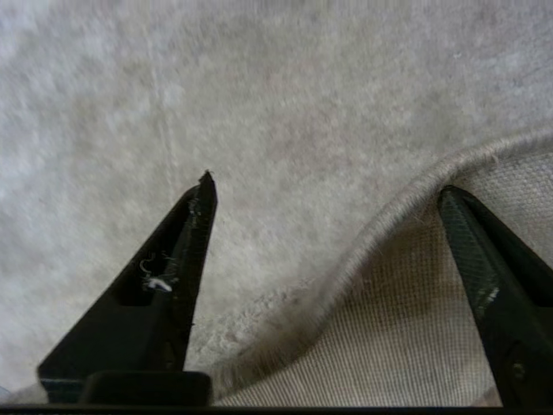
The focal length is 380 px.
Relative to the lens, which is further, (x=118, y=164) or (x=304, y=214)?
(x=118, y=164)

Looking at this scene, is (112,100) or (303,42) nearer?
(303,42)

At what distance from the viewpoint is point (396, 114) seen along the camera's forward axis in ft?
0.87

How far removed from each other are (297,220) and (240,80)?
0.13 m

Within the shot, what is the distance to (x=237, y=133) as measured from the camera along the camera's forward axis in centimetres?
35.3

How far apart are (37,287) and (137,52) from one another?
0.43 metres

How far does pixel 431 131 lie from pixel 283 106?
0.408 feet

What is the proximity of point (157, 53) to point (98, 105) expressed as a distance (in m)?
0.13

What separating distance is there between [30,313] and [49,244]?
0.16 meters

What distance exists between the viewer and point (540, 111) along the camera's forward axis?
0.23 meters

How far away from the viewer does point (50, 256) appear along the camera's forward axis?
0.56m

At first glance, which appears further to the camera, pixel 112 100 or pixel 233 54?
pixel 112 100

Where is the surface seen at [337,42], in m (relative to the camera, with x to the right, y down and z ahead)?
(0.044, -0.118, 0.268)

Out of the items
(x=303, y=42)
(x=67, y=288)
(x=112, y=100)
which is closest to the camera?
(x=303, y=42)

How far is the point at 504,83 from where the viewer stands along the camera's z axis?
0.23 m

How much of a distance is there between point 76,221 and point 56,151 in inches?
3.74

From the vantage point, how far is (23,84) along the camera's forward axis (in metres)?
0.52

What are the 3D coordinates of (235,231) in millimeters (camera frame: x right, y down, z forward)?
(-40, 24, 383)

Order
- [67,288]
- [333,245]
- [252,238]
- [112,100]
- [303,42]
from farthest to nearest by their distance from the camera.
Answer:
[67,288]
[112,100]
[252,238]
[333,245]
[303,42]

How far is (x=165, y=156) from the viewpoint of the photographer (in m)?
0.41

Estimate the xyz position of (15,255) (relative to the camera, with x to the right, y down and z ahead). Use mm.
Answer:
(-413, 77, 615)

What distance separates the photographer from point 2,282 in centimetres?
65.6

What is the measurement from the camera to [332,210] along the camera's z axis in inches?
12.57
